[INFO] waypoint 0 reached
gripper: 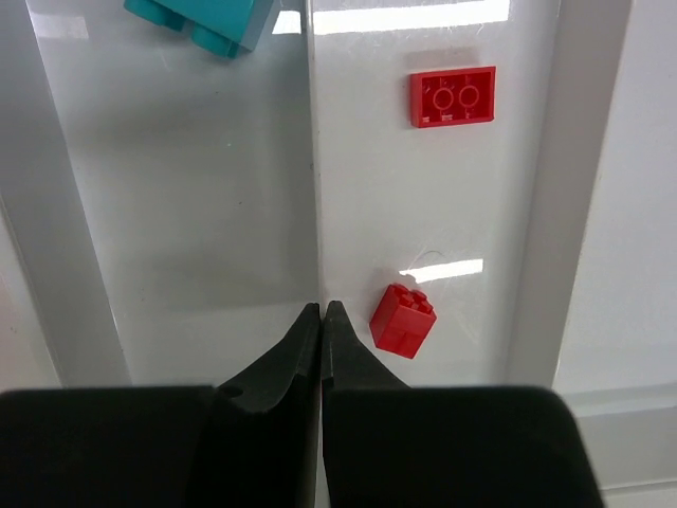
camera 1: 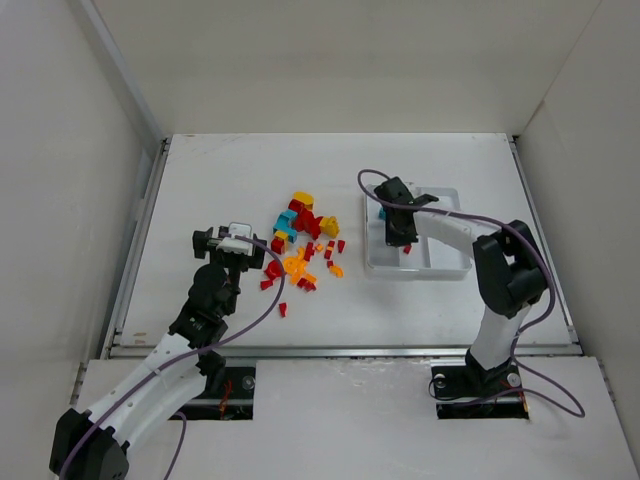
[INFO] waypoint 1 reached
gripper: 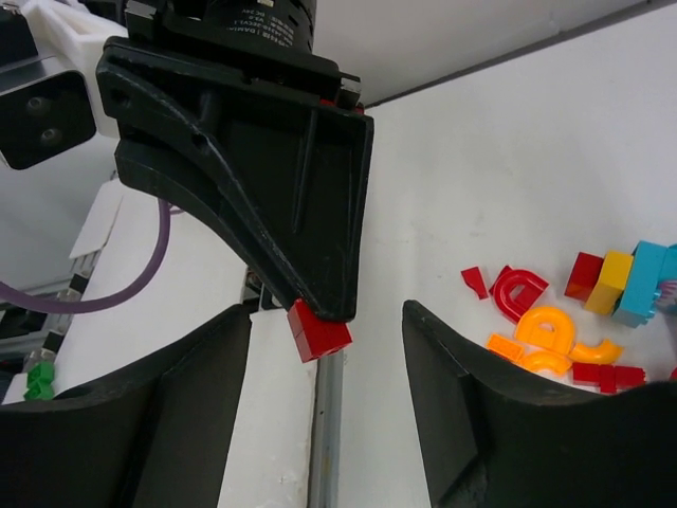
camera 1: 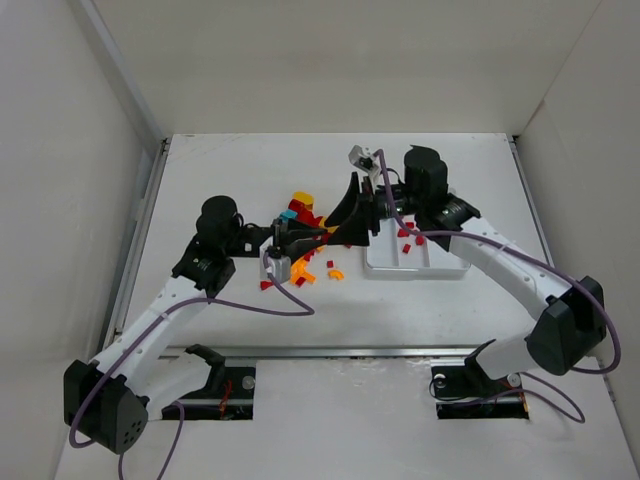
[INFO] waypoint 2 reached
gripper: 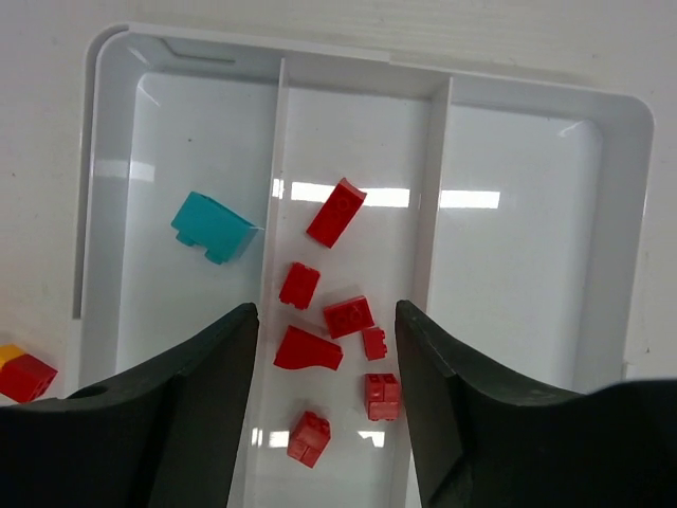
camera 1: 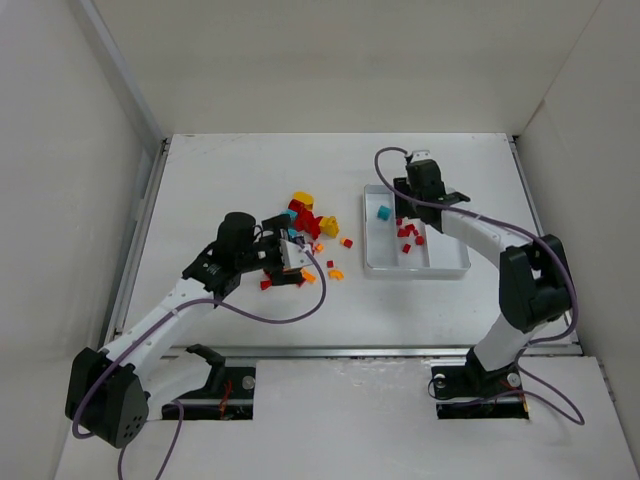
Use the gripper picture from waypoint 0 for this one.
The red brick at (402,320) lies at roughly 15.0 centimetres from the camera.
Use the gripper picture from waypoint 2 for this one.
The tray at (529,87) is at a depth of 20.0 centimetres.
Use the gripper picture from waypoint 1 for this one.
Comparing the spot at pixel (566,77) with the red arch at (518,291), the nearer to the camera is the red arch at (518,291).
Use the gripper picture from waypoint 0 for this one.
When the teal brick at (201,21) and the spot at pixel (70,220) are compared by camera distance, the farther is the spot at pixel (70,220).
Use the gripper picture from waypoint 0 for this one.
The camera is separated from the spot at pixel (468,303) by 17.3 centimetres.
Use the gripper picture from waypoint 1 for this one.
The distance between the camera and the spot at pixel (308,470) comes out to 42.1 centimetres.
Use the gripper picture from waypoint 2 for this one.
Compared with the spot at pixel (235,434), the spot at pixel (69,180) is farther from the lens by 10.7 centimetres.
